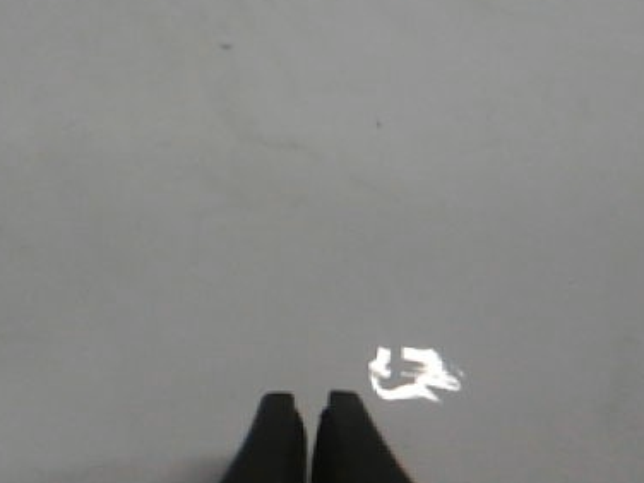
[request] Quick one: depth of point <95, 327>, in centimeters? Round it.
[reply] 15 centimeters or so.
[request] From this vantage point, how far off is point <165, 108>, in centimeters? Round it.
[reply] Its depth is about 15 centimeters.
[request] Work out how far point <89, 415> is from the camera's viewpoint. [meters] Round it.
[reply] Looks like 0.15 meters.
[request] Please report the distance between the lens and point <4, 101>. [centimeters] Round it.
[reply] Point <4, 101> sits about 15 centimeters away.
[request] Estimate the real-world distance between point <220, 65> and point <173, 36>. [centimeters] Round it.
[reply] About 1 centimeter.
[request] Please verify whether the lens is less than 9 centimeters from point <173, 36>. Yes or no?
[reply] No
